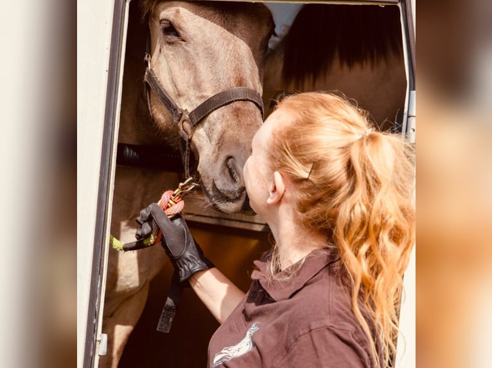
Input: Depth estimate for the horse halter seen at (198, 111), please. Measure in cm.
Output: Depth: 154 cm.
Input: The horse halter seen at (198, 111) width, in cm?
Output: roughly 25 cm
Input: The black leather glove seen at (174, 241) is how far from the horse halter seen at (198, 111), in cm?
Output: 31 cm or so.
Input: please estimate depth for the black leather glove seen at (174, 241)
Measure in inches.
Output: The depth is 55 in.
